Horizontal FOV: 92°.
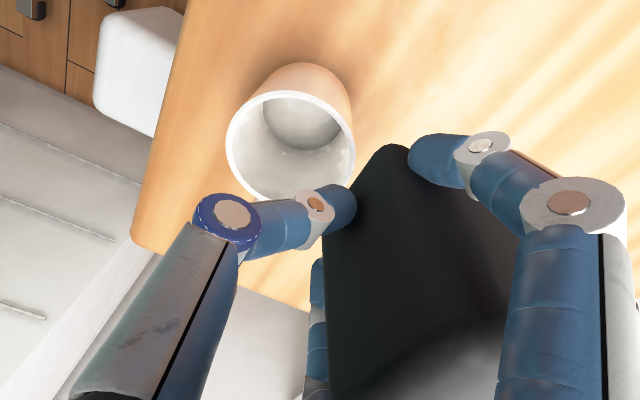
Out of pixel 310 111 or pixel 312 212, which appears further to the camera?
pixel 310 111

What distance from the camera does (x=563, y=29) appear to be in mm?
228

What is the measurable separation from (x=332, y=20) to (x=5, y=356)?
750 mm

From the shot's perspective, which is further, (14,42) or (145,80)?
(14,42)

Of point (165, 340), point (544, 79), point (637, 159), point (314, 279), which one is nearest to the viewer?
point (165, 340)

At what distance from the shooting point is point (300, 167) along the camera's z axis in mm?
264

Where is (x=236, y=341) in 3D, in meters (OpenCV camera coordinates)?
(-0.321, 0.544, 1.197)

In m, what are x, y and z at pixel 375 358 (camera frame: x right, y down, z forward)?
(0.015, 0.043, 0.085)

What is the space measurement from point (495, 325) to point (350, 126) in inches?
5.83

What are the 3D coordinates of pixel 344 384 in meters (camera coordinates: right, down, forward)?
(0.007, 0.056, 0.094)

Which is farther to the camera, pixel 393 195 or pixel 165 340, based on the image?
pixel 393 195

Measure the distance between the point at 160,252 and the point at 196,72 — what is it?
0.237 meters

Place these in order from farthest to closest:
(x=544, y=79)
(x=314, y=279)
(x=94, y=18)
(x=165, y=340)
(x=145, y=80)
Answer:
(x=94, y=18) > (x=145, y=80) > (x=544, y=79) > (x=314, y=279) > (x=165, y=340)

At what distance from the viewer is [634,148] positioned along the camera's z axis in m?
0.275

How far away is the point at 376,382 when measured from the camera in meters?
0.083

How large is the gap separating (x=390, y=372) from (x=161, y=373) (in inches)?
2.18

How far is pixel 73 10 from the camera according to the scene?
0.921m

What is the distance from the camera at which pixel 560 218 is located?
0.210 feet

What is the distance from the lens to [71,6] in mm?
915

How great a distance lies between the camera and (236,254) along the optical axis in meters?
0.076

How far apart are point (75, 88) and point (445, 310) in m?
1.368

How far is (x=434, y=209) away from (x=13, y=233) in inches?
36.19

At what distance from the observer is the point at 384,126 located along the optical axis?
0.913ft
